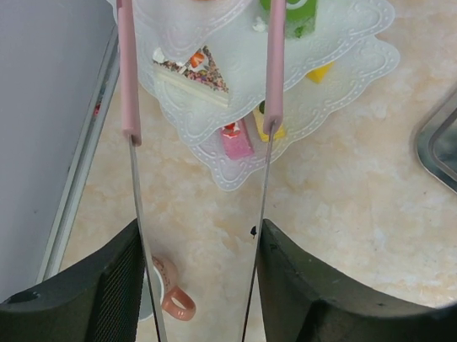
> How far left or right of the fingertips is the brown cup @ [181, 312]?
21 mm to the left.
> How far is the brown cup @ [181, 312] in front of your fingers, counting only the direction they point?
58 mm.
